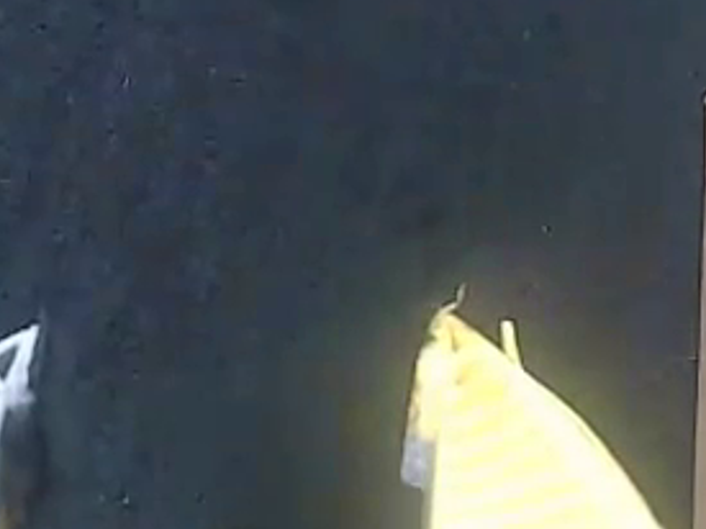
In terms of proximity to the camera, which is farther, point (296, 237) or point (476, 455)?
point (296, 237)

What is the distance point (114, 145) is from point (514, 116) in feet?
0.275

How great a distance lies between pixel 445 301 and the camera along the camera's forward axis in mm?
221

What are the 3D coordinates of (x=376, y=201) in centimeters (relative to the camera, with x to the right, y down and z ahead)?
(0.4, -1.2, 22.9)

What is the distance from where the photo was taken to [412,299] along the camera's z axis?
22.0 cm

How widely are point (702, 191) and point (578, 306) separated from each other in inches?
1.64

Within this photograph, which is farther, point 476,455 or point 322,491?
point 322,491

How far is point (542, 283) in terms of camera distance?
228 mm

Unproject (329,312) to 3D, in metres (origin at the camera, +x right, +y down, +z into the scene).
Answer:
(-0.004, 0.009, 0.214)

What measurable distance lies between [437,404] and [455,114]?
131 millimetres

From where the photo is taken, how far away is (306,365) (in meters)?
0.208

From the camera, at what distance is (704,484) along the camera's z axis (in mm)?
212

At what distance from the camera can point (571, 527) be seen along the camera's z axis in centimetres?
10.3

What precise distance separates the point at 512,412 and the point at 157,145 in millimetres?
124

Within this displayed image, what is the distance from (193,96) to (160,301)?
48mm

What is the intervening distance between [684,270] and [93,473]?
120mm

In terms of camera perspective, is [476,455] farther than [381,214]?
No

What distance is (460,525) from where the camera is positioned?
0.104 metres

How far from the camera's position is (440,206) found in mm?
232

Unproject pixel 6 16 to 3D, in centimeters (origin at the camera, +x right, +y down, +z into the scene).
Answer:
(-7.1, -5.1, 23.2)

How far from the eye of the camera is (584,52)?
0.262m
